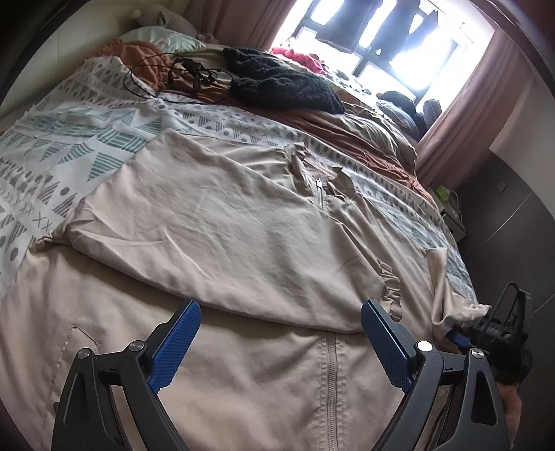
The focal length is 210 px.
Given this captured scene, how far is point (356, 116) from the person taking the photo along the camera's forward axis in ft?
2.82

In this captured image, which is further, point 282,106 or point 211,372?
point 282,106

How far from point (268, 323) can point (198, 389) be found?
0.10 m

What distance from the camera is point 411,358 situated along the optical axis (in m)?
0.06

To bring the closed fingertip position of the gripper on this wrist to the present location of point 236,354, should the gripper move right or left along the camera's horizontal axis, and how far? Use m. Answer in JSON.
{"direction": "left", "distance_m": 0.037}

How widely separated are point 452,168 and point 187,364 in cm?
193.1

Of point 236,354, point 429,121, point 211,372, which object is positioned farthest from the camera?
point 429,121

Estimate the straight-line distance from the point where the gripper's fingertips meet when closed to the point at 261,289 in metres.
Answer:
0.09

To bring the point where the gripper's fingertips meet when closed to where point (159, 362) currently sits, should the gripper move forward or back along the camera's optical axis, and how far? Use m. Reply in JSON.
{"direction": "back", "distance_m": 0.067}

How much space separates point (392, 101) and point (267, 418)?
2079mm

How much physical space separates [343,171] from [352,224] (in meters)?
0.17

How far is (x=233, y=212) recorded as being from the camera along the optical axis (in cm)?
28.0

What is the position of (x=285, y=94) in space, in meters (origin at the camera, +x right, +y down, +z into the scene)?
(0.022, -0.476, 0.571)

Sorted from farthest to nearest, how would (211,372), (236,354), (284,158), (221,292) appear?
(284,158), (221,292), (236,354), (211,372)

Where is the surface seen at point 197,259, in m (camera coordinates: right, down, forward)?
(-0.084, 0.018, 0.211)

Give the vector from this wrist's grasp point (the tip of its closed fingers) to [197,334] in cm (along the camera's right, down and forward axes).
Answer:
(-7.0, 4.6, 3.2)

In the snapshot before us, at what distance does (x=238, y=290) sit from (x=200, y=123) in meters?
0.41

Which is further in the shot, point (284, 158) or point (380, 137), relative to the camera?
point (380, 137)

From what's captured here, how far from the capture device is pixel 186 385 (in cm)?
12.7

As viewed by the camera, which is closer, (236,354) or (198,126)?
(236,354)

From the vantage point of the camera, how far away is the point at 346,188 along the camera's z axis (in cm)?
46.3

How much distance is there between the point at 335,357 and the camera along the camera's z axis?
19.6 centimetres

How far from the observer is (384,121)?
95.4 centimetres

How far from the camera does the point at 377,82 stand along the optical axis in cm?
160.7

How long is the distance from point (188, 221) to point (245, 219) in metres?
0.08

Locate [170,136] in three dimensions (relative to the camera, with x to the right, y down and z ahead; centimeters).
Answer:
(-19.9, -19.4, 32.0)

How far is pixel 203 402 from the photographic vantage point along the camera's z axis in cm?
12.3
